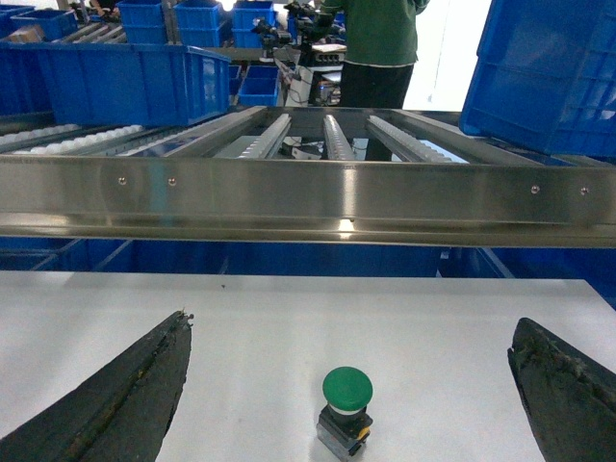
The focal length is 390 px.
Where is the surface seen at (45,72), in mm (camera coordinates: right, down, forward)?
(-599, -367, 839)

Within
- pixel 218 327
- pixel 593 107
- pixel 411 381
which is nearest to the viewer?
pixel 411 381

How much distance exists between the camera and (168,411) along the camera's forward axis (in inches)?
3.57

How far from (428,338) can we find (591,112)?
1.293ft

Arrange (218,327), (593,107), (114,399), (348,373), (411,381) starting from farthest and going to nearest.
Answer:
1. (593,107)
2. (218,327)
3. (411,381)
4. (348,373)
5. (114,399)

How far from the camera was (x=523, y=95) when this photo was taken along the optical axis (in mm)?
592

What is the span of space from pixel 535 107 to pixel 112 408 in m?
0.659

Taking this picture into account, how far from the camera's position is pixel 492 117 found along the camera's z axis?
0.677 meters

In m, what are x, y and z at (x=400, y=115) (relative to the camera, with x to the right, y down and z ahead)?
(0.251, -0.364, 1.135)

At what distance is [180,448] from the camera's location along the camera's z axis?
0.320 metres

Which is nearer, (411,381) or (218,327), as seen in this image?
(411,381)

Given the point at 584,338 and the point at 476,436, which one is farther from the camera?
the point at 584,338

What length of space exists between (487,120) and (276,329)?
0.537 m

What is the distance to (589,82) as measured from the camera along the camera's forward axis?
0.503 metres

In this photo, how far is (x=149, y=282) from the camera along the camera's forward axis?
508 millimetres

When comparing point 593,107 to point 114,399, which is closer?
point 114,399

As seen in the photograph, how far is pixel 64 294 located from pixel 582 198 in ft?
2.106

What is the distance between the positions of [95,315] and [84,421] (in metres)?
0.454

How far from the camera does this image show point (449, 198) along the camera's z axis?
0.425 metres

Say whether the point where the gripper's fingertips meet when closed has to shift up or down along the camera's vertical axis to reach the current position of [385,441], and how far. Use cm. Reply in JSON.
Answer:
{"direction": "down", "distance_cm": 15.2}

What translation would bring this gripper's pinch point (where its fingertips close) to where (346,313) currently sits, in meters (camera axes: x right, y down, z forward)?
(0.029, 0.069, 0.369)

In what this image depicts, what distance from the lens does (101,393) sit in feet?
0.229

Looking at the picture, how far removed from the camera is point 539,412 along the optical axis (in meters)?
0.090

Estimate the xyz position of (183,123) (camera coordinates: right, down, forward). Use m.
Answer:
(-0.314, -0.272, 0.903)

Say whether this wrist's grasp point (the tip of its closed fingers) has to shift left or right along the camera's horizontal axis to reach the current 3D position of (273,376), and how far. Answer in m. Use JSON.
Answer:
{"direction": "left", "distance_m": 0.052}

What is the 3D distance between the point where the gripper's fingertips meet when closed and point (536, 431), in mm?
52

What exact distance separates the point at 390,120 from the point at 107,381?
4.061 feet
